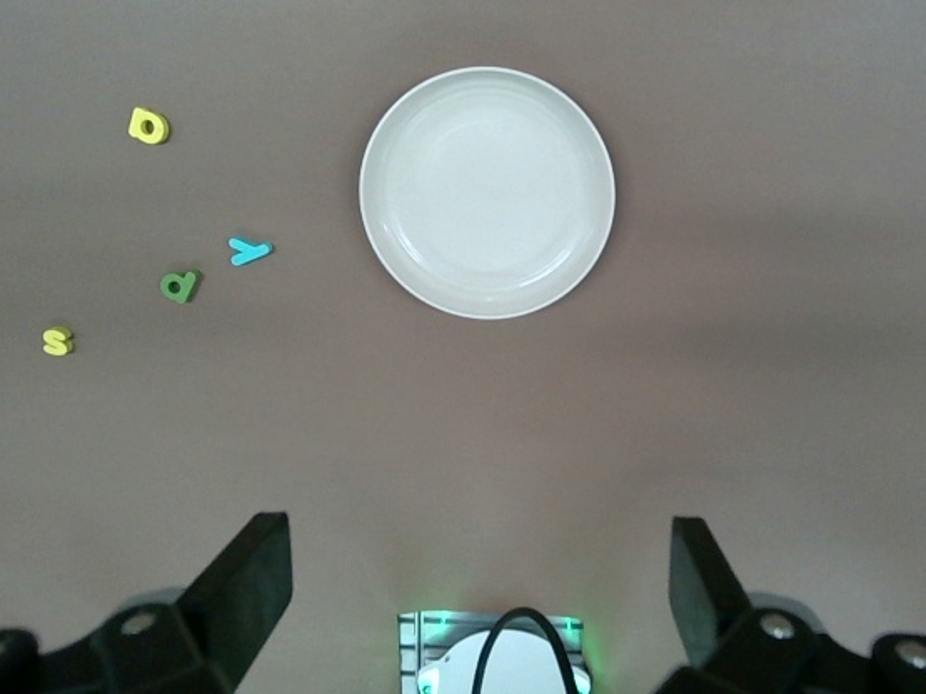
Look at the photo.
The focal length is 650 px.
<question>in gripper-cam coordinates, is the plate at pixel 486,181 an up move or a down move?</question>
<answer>up</answer>
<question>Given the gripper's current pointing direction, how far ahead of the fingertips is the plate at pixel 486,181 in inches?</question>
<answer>14.5 inches</answer>
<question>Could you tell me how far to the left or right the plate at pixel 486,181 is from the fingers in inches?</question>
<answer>left 0.8 inches</answer>
